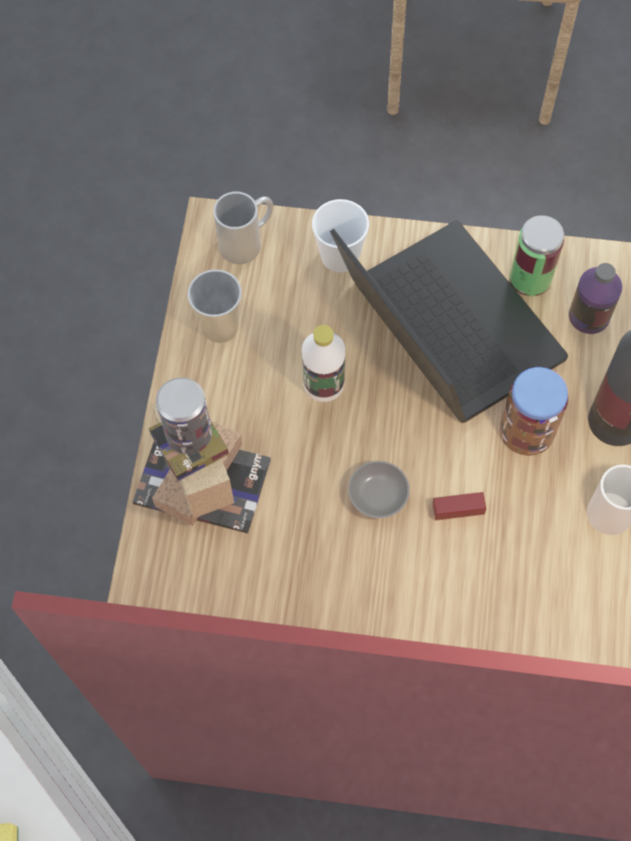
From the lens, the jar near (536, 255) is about 6.6 ft away.
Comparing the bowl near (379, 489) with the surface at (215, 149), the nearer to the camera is the bowl near (379, 489).
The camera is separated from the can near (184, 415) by 5.7 ft.
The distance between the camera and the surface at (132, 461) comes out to 9.4 ft.
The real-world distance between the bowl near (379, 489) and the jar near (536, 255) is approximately 1.4 ft.
